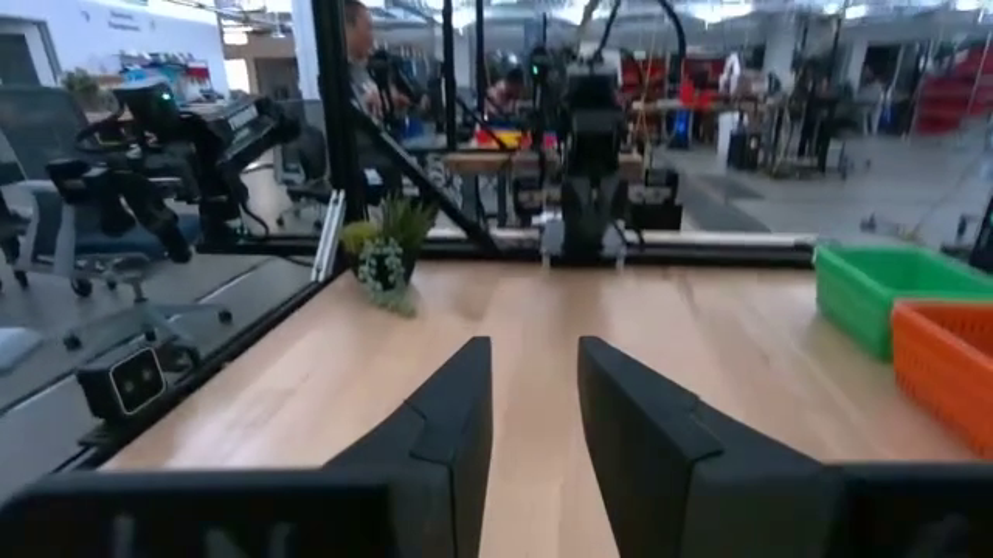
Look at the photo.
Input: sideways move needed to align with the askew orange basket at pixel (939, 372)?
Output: right: 34.0 centimetres
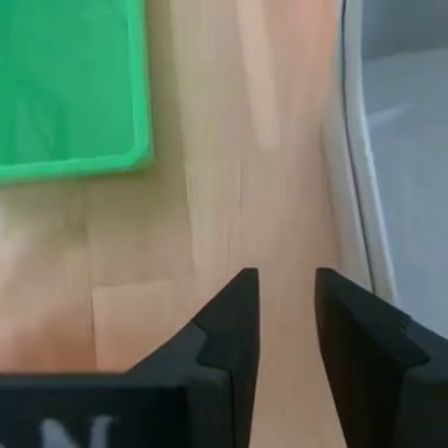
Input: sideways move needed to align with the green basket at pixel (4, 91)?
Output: left: 13.0 centimetres
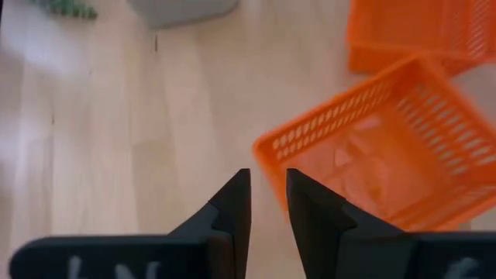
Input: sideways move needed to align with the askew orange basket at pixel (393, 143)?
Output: right: 12.5 centimetres
